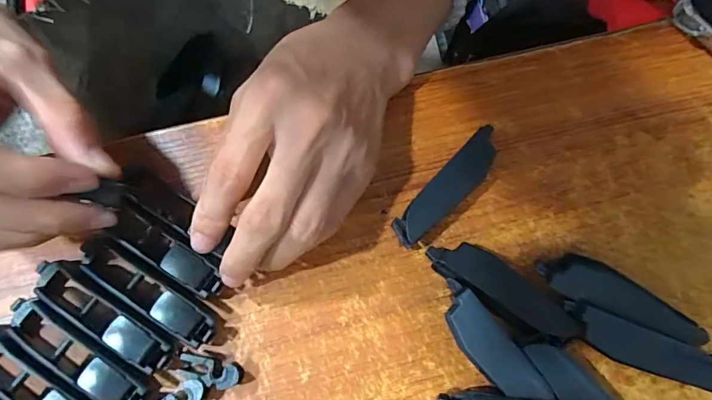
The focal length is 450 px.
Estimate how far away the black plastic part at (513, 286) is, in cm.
21.1
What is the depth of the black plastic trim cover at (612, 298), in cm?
20.9
